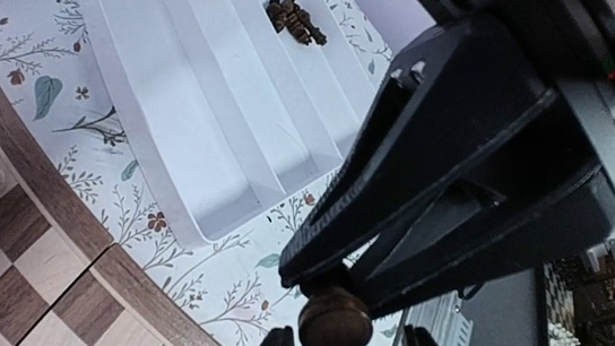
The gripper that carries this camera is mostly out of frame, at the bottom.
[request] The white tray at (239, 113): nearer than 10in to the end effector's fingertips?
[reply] Yes
